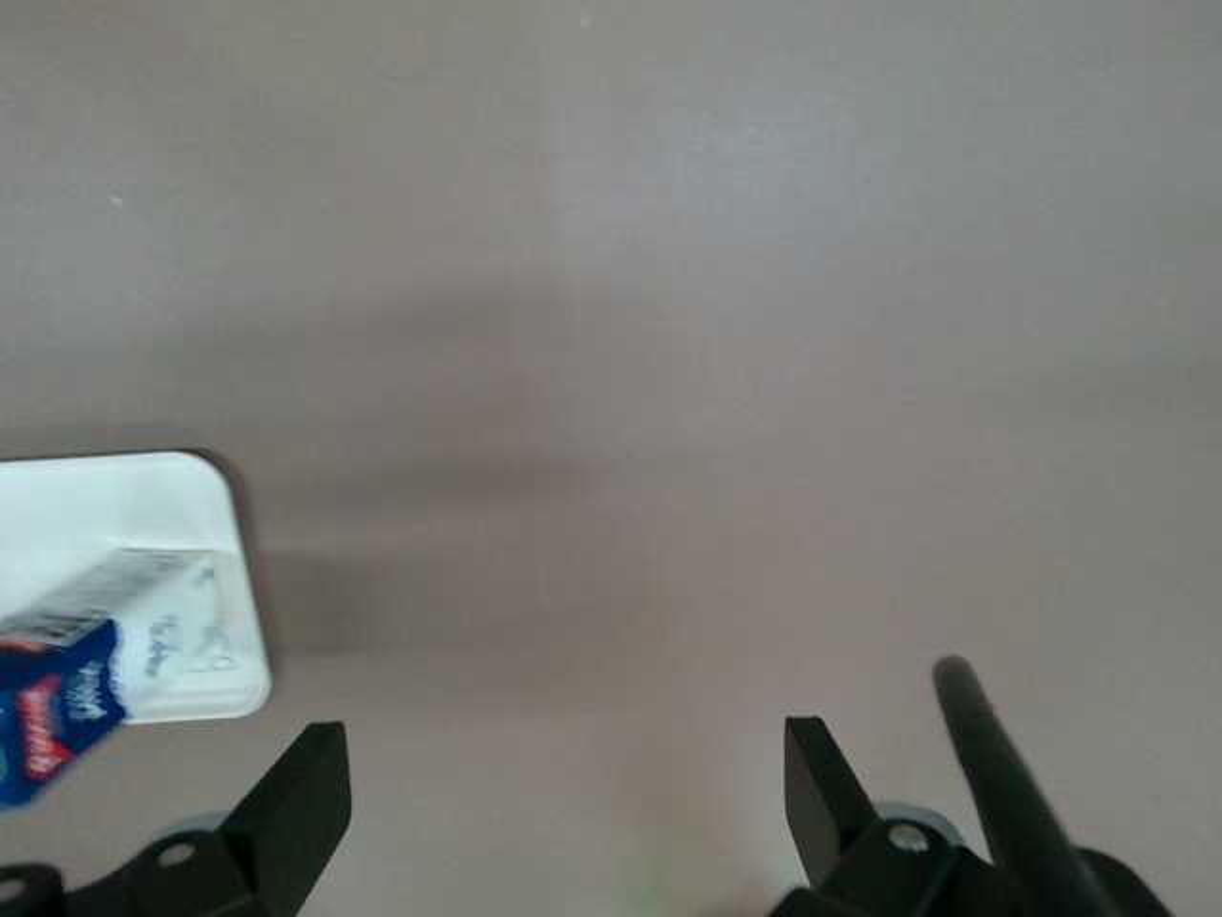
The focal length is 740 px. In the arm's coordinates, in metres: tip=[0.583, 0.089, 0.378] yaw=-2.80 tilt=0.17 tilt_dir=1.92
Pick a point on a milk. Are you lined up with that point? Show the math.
Milk: pixel (77, 688)
Spot straight below the gripper: (593, 395)
Error right in the picture ≈ -0.297 m
Error up in the picture ≈ -0.137 m
Picture right, in the arm's axes = (cos(yaw), sin(yaw)) = (cos(-2.80), sin(-2.80)) = (-0.942, -0.335)
Picture up, in the arm's axes = (-sin(yaw), cos(yaw)) = (0.335, -0.942)
Move = error right × picture right + error up × picture up = -0.297 × (-0.942, -0.335) + (-0.137) × (0.335, -0.942) = (0.234, 0.229) m
Target = tip + move = (0.583, 0.089) + (0.234, 0.229) = (0.817, 0.318) m
Distance to move = √(0.234² + 0.229²) = 0.327 m
Lined up (within 0.02 m)? 0.327 ≥ 0.02, so no
